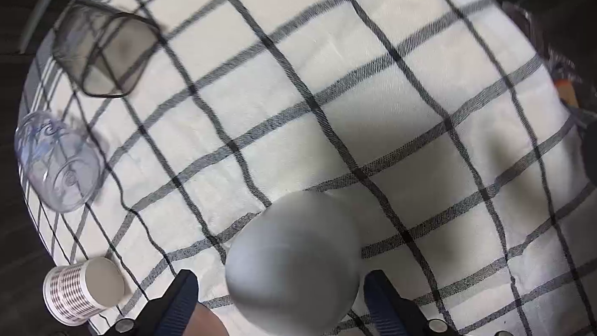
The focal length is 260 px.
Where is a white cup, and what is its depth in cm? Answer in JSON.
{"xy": [292, 267], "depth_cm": 10.0}
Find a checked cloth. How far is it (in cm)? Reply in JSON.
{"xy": [322, 54], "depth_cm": 13.4}
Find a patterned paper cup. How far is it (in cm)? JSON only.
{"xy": [77, 292], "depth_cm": 18.2}
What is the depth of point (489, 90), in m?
0.109
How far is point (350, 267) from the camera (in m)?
0.105
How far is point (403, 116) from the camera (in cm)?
13.0
